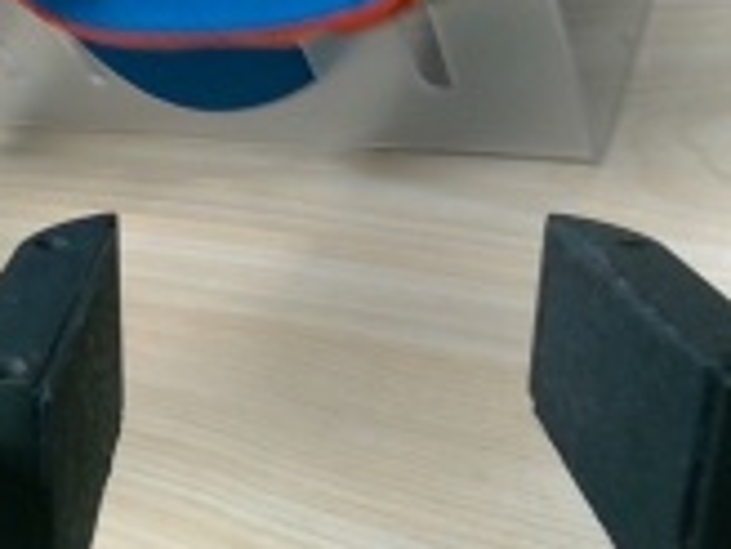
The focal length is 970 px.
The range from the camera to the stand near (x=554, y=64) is 9 in.
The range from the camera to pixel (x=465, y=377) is 9 in.
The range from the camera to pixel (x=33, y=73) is 12 in.
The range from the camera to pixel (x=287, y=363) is 10 in.
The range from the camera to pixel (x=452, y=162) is 11 in.
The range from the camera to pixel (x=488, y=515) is 8 in.
